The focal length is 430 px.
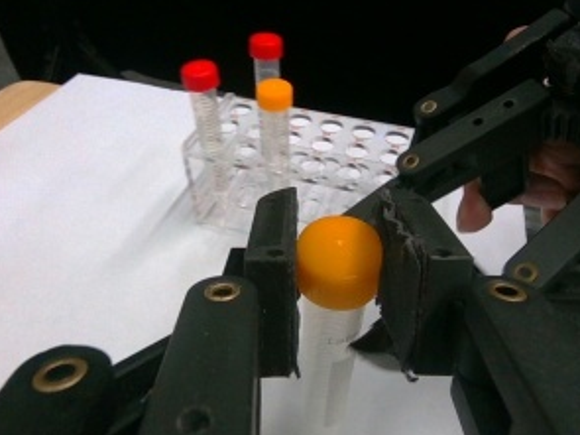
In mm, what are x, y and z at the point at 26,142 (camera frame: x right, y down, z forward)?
(-256, -73, 418)

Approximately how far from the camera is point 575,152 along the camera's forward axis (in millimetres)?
142

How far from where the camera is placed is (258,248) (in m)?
0.079

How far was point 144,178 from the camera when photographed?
380 millimetres

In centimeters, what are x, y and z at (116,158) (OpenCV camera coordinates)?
(-16.1, -5.5, 40.0)

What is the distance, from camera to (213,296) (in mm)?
71

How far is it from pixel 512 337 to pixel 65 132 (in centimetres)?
46.1

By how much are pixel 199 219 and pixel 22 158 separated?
0.649 ft

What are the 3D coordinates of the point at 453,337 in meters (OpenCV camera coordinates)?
(0.029, 0.022, 0.076)

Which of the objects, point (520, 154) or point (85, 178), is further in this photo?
point (85, 178)

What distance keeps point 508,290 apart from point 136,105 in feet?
1.534

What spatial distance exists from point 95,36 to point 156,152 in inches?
42.68

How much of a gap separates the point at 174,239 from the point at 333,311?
0.833ft

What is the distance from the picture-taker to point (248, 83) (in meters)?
1.084

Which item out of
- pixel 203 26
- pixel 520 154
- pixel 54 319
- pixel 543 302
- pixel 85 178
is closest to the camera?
pixel 543 302

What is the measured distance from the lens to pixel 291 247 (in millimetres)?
83

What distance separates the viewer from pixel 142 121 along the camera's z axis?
0.445 meters

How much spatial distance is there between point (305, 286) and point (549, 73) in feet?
0.353

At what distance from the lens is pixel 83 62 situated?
1.334 metres

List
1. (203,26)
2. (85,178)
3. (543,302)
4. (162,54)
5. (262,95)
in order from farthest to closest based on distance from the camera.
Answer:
1. (162,54)
2. (203,26)
3. (85,178)
4. (262,95)
5. (543,302)

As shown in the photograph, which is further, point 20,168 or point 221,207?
point 20,168

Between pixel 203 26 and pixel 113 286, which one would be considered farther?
pixel 203 26

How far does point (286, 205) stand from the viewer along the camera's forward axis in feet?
0.316
